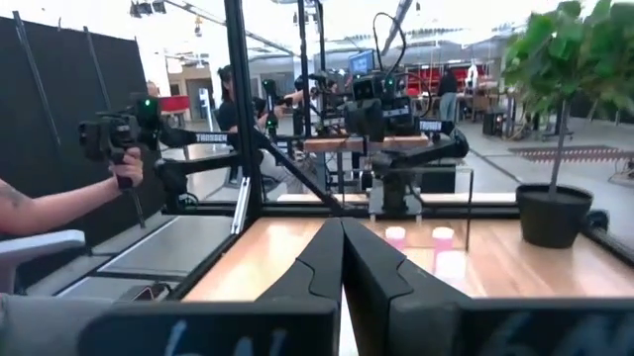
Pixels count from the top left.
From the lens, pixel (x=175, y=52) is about 387 centimetres away.
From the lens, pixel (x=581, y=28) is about 46 centimetres away.
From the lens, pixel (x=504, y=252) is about 59 centimetres away.
